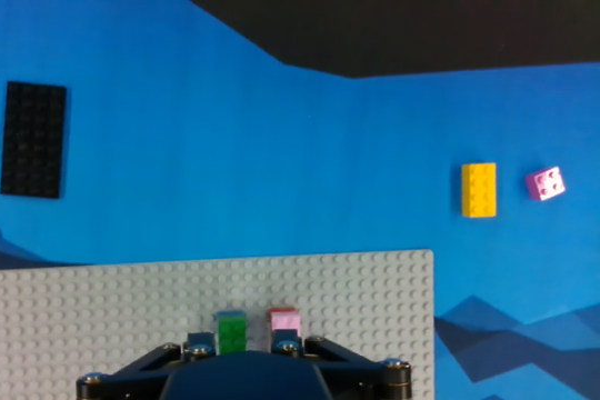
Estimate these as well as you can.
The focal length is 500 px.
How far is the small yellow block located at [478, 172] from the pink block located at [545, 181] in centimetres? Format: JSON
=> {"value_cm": 4}
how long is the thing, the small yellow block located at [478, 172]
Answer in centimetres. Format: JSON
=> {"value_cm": 3}
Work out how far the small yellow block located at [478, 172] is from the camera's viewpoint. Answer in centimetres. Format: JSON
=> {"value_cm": 30}
